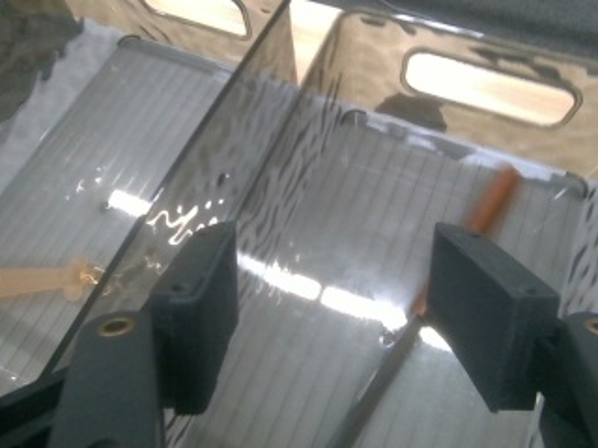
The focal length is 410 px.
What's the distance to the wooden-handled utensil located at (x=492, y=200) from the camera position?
23 cm
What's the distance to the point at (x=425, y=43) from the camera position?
20 cm
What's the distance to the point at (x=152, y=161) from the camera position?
26 cm
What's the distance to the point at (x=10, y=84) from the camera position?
25 cm
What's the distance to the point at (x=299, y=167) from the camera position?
22 cm
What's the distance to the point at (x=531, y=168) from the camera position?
23 cm
